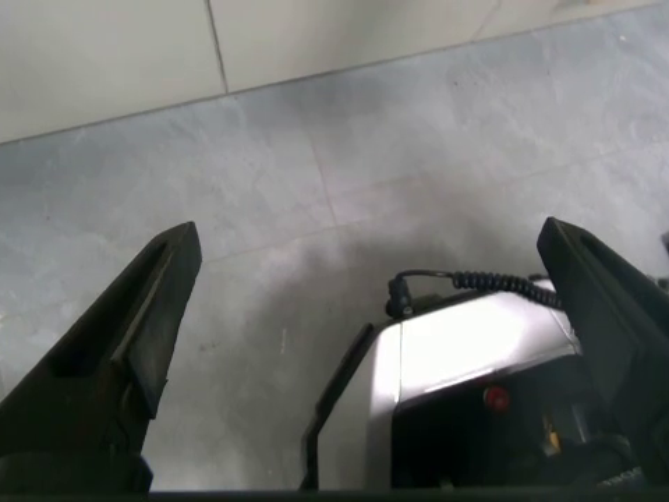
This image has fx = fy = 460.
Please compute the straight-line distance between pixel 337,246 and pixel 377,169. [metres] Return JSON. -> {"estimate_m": 0.152}
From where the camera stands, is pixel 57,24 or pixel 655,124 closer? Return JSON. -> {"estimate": "pixel 57,24"}
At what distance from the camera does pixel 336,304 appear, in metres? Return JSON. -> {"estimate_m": 0.763}
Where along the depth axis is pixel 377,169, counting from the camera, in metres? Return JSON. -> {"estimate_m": 0.804}
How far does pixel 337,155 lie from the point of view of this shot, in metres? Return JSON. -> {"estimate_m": 0.797}
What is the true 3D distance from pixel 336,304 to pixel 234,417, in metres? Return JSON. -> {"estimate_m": 0.238}
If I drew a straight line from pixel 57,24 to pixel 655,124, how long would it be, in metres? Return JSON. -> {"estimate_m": 1.000}
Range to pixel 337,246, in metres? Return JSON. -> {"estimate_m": 0.777}
